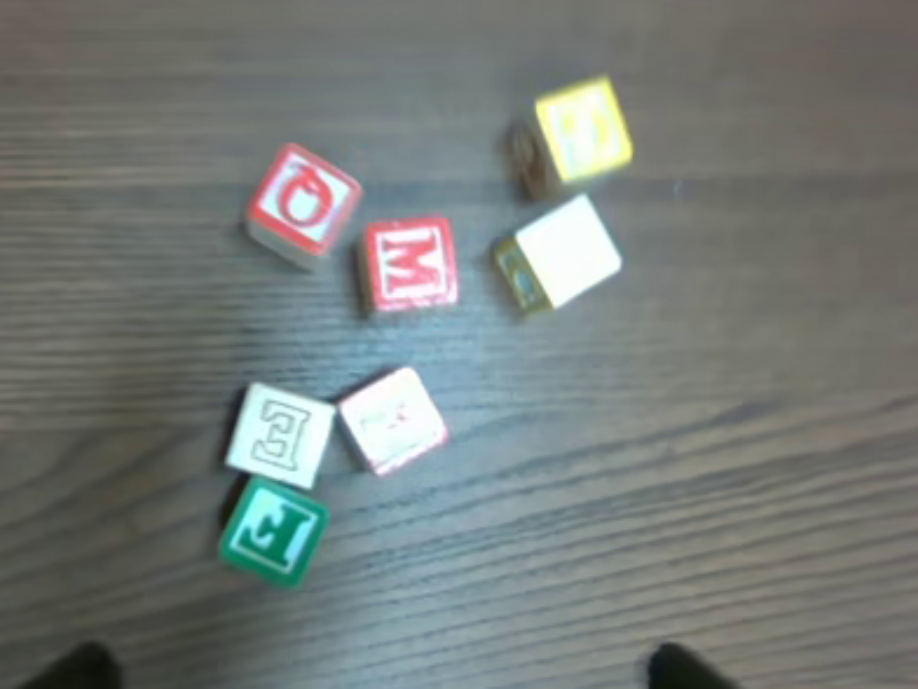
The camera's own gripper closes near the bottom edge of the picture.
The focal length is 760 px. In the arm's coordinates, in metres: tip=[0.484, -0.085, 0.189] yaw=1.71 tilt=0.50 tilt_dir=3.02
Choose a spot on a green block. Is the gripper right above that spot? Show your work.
Green block: pixel (270, 535)
Spot straight below the gripper: (297, 527)
Error right in the image ≈ -0.009 m
Error up in the image ≈ -0.003 m
Image right, in the arm's axes = (cos(yaw), sin(yaw)) = (cos(1.71), sin(1.71)) = (-0.139, 0.990)
Image up, in the arm's axes = (-sin(yaw), cos(yaw)) = (-0.990, -0.139)
Move = error right × image right + error up × image up = -0.009 × (-0.139, 0.990) + (-0.003) × (-0.990, -0.139) = (0.004, -0.008) m
New position = tip + move = (0.484, -0.085) + (0.004, -0.008) = (0.488, -0.093) m
Length of the move = √(0.004² + (-0.008)²) = 0.009 m
Lined up (within 0.02 m)? 0.009 < 0.02, so yes
